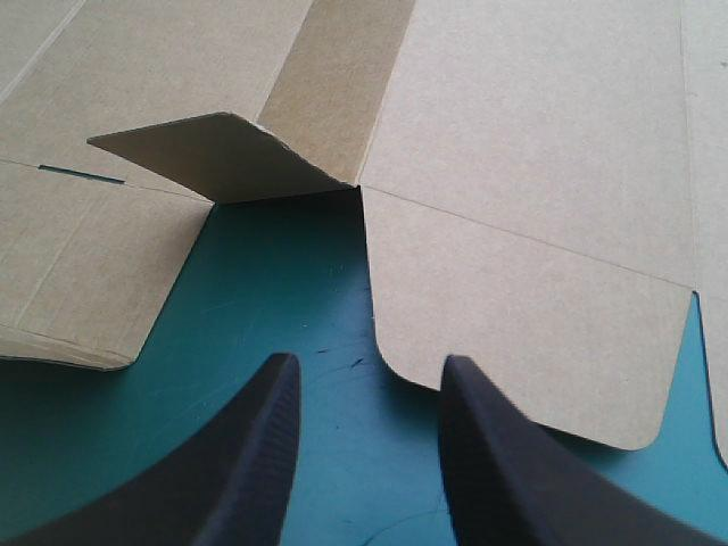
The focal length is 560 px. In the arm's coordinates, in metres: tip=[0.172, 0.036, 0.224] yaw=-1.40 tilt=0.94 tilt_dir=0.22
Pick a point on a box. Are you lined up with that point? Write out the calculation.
Box: pixel (523, 171)
Where the gripper would land, going straight down: (384, 507)
Error right in the image ≈ 0.080 m
Error up in the image ≈ 0.172 m
Image right, in the arm's axes = (cos(yaw), sin(yaw)) = (cos(-1.40), sin(-1.40)) = (0.170, -0.985)
Image up, in the arm's axes = (-sin(yaw), cos(yaw)) = (0.985, 0.170)
Move = error right * image right + error up * image up = 0.080 * (0.170, -0.985) + 0.172 * (0.985, 0.170) = (0.183, -0.050) m
Target = tip + move = (0.172, 0.036) + (0.183, -0.050) = (0.355, -0.014) m
Distance to move = sqrt(0.183^2 + (-0.050)^2) = 0.190 m
Lined up (within 0.02 m)? 0.190 >= 0.02, so no
